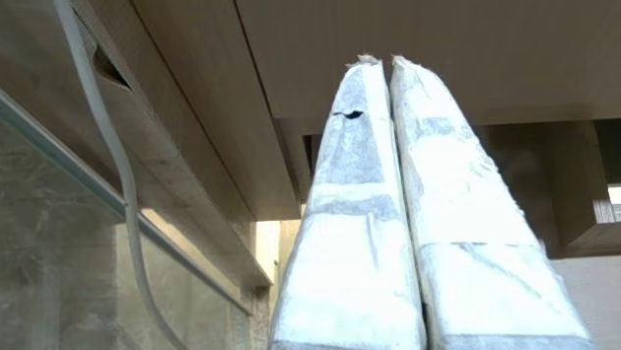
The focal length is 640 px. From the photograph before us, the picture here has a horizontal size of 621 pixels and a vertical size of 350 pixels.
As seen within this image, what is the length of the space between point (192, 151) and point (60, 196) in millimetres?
128

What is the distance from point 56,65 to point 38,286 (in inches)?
4.51

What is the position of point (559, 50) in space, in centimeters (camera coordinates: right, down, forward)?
(16.5, -8.2, 41.1)

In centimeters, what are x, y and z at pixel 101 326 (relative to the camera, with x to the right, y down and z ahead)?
(-12.9, 9.3, 40.6)

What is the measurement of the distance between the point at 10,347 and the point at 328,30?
23.5cm

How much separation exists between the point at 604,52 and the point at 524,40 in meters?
0.065

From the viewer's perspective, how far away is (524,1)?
1.155ft

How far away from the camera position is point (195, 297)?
593 mm

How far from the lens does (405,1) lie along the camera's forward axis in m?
0.348

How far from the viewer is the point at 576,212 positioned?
62.3cm

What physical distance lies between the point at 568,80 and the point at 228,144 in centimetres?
27.2

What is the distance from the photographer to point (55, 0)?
9.65 inches

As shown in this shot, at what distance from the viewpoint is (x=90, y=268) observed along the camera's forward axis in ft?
1.293

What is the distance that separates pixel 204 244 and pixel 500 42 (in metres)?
0.332

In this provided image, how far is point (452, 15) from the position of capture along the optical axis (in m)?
0.363

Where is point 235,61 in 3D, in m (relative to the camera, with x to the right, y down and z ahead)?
(-0.049, -0.073, 0.407)

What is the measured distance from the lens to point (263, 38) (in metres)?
0.383

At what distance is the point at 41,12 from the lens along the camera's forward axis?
0.897ft
